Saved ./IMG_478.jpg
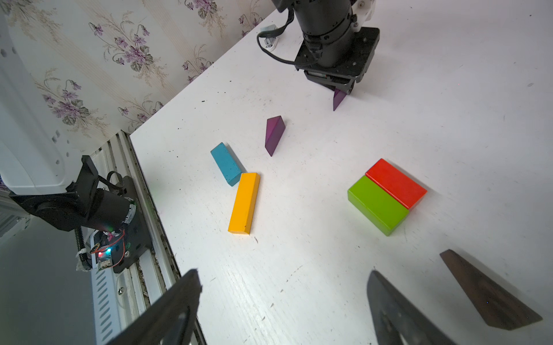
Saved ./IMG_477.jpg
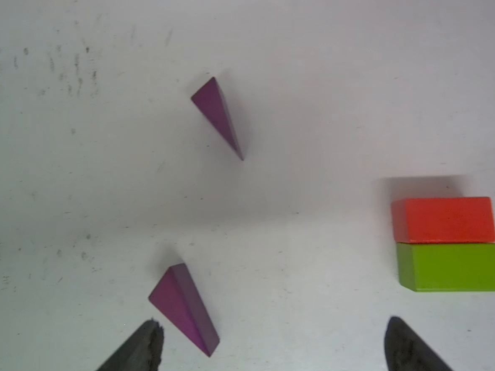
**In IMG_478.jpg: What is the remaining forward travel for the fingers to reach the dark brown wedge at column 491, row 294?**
approximately 3.9 centimeters

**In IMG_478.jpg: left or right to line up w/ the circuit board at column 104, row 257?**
left

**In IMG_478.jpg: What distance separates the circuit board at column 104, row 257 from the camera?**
approximately 32.7 centimeters

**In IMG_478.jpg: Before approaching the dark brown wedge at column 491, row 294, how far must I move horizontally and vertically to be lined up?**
right: 17.5 centimeters / down: 6.8 centimeters

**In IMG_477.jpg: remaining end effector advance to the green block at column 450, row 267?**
approximately 8.2 centimeters

